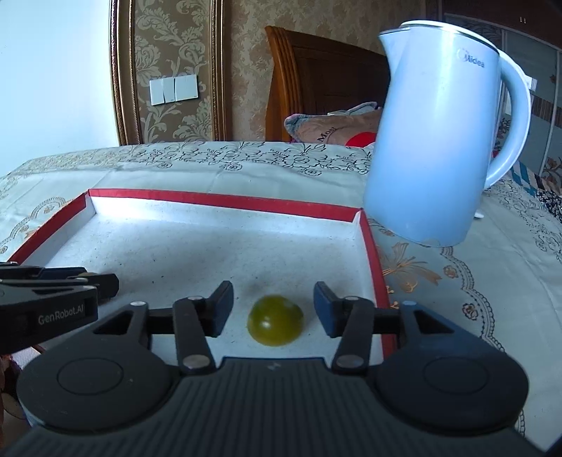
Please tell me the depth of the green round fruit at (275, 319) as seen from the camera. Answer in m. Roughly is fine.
0.13 m
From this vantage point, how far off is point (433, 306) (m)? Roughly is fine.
0.18 m
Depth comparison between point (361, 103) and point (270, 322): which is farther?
point (361, 103)
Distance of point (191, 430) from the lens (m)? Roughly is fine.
0.03 m
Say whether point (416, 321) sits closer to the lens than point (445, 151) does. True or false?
true
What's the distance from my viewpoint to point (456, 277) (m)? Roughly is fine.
0.20 m
